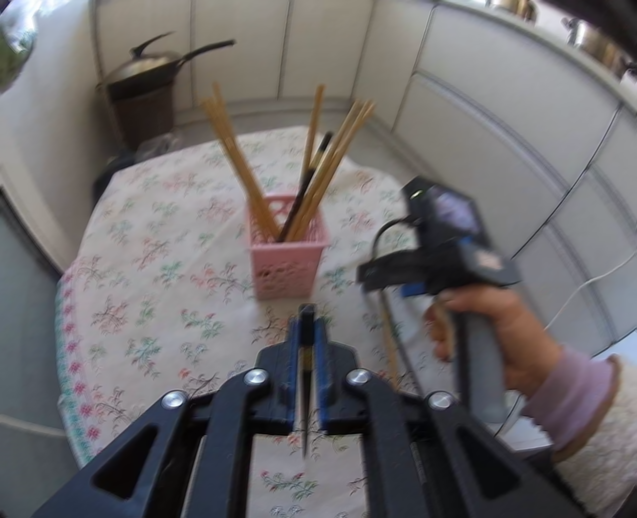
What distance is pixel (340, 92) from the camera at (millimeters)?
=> 1199 millimeters
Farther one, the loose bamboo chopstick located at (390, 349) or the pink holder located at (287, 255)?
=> the loose bamboo chopstick
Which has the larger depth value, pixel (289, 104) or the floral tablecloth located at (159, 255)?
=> pixel (289, 104)
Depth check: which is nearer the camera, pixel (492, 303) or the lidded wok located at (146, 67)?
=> pixel (492, 303)
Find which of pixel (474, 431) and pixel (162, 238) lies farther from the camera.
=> pixel (162, 238)
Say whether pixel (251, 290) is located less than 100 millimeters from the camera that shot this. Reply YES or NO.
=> NO
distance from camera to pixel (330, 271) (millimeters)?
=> 349 millimeters
